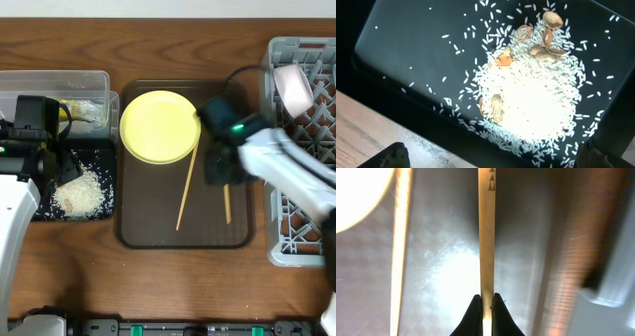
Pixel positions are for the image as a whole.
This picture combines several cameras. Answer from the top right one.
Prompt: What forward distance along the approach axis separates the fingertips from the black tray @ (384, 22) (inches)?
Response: The black tray @ (384, 22): 6.5in.

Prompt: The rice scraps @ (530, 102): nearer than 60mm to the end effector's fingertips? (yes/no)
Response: no

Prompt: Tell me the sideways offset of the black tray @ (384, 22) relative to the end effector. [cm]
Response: Maybe 10.5cm left.

